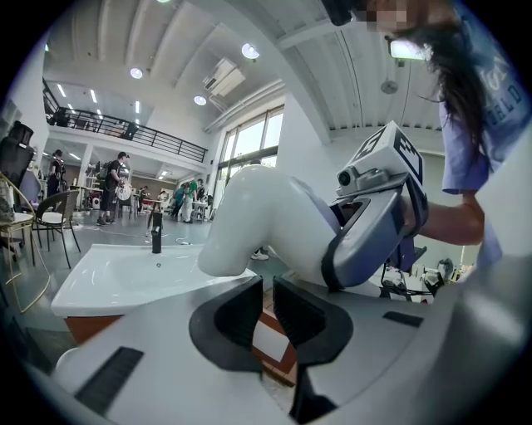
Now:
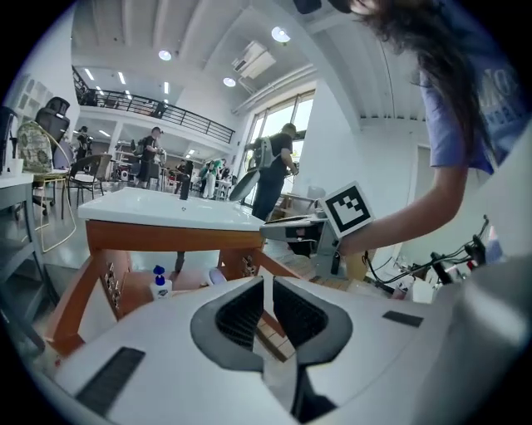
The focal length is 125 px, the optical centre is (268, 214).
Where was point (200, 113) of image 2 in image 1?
[172, 133]
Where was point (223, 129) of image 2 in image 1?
[195, 148]
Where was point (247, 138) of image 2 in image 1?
[220, 156]
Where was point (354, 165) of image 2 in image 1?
[328, 176]
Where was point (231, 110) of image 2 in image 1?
[203, 129]
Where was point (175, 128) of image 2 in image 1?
[146, 149]
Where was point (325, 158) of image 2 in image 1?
[299, 172]
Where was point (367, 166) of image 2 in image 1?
hidden
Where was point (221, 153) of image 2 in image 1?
[195, 172]
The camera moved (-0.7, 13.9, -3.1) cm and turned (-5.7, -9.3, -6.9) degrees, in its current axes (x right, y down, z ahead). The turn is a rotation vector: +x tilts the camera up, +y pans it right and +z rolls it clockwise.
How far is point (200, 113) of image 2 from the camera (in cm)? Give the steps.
In image 1: (172, 133)
Lens distortion: too large to triangulate
Depth: about 448.5 cm
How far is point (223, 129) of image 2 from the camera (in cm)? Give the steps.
In image 1: (195, 148)
Lens distortion: too large to triangulate
Depth: about 541.3 cm
